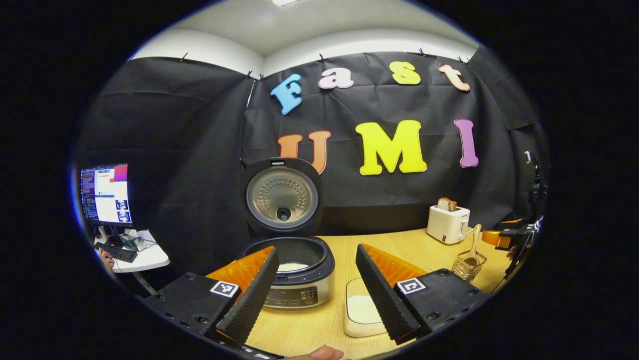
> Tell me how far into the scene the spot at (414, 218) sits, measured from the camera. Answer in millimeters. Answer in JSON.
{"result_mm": 637}
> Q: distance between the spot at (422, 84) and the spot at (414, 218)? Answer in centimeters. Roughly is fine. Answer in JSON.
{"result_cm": 79}
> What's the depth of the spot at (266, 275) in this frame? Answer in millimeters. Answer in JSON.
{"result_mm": 97}
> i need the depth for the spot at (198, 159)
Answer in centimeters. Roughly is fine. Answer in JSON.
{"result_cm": 71}
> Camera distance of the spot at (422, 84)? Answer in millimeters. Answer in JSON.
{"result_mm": 554}
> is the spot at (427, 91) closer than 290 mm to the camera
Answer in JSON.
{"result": false}
